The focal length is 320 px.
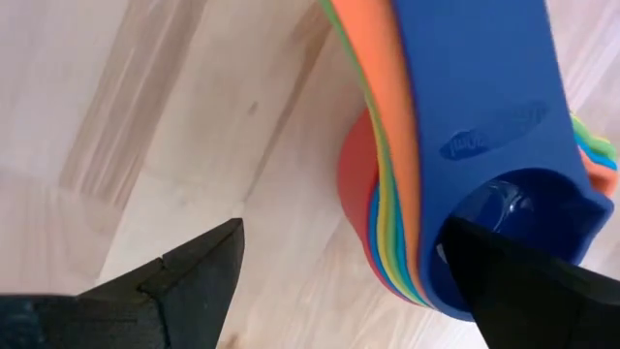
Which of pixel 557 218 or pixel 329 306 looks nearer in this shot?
pixel 557 218

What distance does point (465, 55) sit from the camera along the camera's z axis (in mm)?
68

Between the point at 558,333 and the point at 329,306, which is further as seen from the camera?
the point at 329,306

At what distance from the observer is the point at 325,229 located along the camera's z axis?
12.9 centimetres

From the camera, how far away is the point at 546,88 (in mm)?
72

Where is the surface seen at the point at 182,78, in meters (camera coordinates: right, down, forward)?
(-0.041, -0.031, 0.099)

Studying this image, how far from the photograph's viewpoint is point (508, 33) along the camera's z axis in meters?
0.068

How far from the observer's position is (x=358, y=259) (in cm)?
13.9

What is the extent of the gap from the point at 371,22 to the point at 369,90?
0.045ft

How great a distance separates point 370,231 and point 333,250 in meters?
0.041

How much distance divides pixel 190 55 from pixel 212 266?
0.208ft

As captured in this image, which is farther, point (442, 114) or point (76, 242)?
point (76, 242)

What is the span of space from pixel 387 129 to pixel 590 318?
0.167 ft

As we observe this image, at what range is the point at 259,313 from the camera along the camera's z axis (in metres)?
0.142

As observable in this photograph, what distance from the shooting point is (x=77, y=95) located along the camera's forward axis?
9.6 cm

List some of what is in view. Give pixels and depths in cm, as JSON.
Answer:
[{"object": "top blue cup", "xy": [504, 207], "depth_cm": 10.4}]

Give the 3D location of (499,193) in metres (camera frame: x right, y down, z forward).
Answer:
(0.061, 0.005, 0.102)

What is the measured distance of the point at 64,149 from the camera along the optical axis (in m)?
0.102
